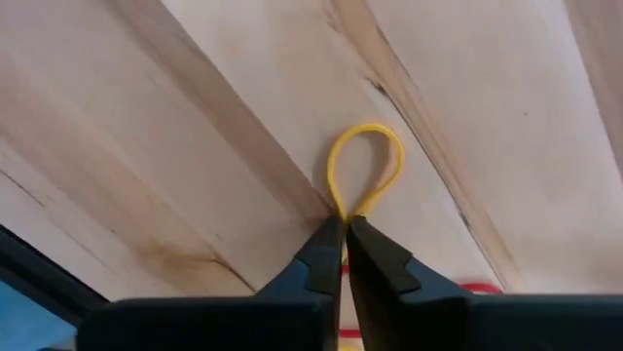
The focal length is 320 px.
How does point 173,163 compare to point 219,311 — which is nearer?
point 219,311

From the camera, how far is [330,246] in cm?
7.9

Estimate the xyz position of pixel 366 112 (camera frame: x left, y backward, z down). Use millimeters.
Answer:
(-15, -96, -19)

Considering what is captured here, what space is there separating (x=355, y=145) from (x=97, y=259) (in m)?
0.10

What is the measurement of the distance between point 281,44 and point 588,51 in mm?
89

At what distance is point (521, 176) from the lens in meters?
0.11

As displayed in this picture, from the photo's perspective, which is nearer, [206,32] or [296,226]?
[206,32]

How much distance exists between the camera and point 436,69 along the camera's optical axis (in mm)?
91

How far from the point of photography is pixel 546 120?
9.9cm

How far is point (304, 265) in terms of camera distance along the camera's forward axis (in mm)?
68

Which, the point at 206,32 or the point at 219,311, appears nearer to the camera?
the point at 219,311

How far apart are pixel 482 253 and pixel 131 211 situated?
12.9 cm

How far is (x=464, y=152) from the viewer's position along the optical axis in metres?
0.10

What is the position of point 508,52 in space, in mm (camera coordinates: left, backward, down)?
(-55, -90, -35)

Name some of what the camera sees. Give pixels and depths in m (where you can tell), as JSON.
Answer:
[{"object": "red-orange band", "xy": [476, 287]}, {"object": "yellow rubber band", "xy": [365, 168]}, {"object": "wooden table", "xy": [195, 127], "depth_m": 0.096}]

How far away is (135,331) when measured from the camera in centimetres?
3.5

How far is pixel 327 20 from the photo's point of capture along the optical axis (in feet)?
0.28

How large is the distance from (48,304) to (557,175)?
19.4 centimetres
